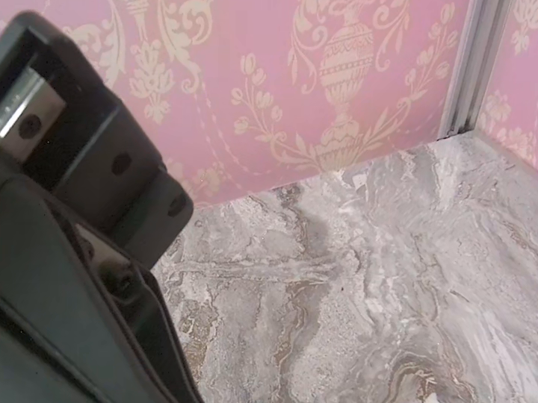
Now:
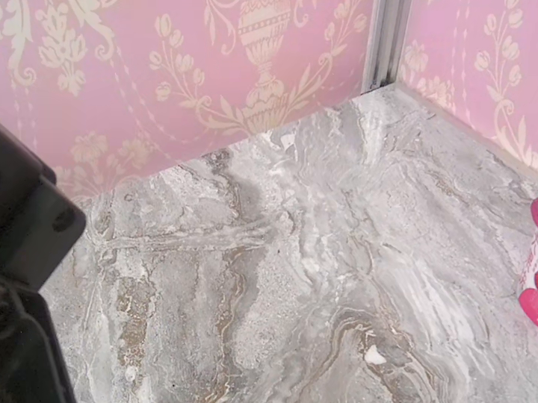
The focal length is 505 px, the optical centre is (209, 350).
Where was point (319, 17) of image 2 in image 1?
[401, 63]
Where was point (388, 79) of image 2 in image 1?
[466, 127]
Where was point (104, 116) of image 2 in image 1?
[183, 145]
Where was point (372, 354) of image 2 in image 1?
[431, 402]
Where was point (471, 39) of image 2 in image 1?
out of view
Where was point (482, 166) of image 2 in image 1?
out of view
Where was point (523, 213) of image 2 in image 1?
out of view
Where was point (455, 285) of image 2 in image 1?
[524, 340]
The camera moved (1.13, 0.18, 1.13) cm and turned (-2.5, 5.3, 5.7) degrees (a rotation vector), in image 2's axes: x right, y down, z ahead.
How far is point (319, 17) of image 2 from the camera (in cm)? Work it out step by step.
Match in image 1: (401, 63)
Lens distortion: small, but non-square pixels can throw off triangulation
Depth by eye: about 71.8 cm
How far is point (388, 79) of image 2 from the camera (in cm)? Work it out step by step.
Match in image 1: (466, 127)
Lens distortion: small, but non-square pixels can throw off triangulation
Depth by eye: about 81.1 cm
